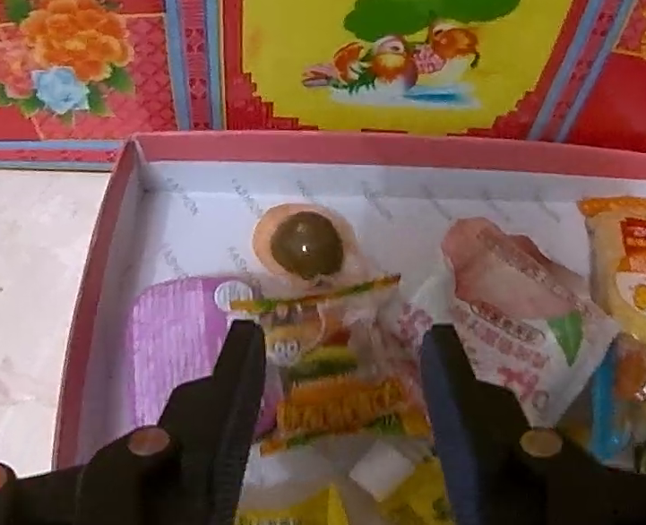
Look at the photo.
How far is the surface at column 55, row 35 from me, looking through this camera, in inches? Just the number.
6.5

How far is the surface at column 53, row 520 from me, looking through this camera, in inches? Just the number.
2.6

How far is the surface at column 118, row 312 from me, looking through this camera, in inches? Just the number.
7.3

How far is the surface at column 502, row 167 from me, looking through this camera, in inches? Just the number.
8.8

How far is the surface at column 116, row 94 from me, looking through this camera, in inches? Just the number.
7.6

